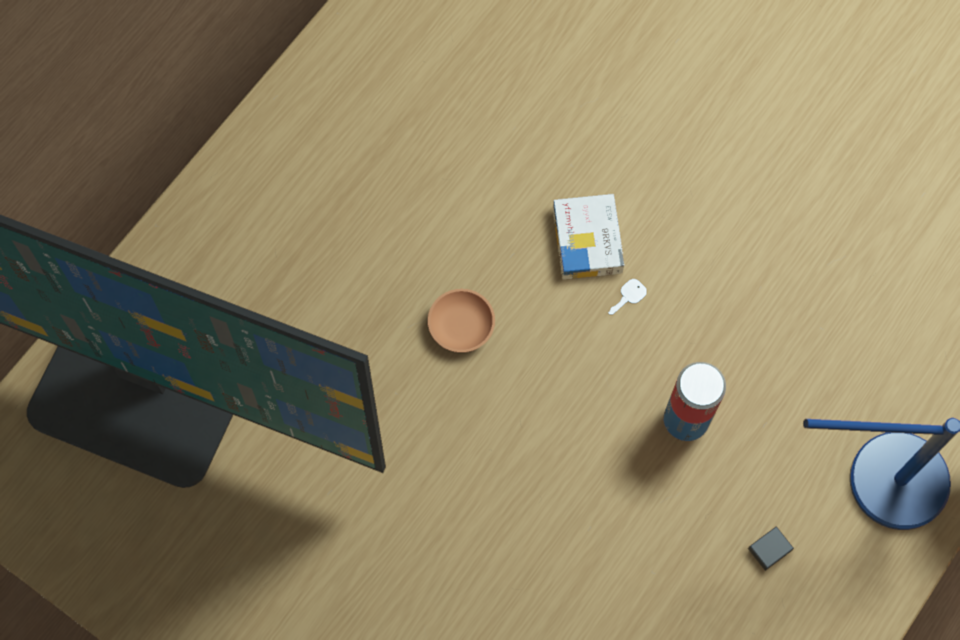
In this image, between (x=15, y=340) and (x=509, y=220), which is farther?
(x=15, y=340)

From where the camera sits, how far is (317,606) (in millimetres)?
1869

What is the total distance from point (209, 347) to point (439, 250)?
1.482 ft

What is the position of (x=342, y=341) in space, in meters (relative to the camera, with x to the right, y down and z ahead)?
(-0.159, 0.025, 1.973)

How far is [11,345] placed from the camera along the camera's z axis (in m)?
2.656

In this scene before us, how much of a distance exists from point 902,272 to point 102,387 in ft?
3.078

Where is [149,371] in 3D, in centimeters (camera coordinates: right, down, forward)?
(-35.1, 5.5, 181.5)

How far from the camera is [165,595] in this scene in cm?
187.1

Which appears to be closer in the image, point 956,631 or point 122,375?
point 122,375

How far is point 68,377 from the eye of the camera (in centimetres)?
194.4

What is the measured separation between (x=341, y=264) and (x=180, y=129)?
2.886ft

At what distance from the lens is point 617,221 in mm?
1998

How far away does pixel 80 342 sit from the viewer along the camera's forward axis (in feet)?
5.956

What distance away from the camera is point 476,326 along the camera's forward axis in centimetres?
197.6

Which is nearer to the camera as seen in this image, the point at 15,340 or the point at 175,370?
the point at 175,370

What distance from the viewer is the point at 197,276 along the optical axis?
78.66 inches

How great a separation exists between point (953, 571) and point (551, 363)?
0.916 metres
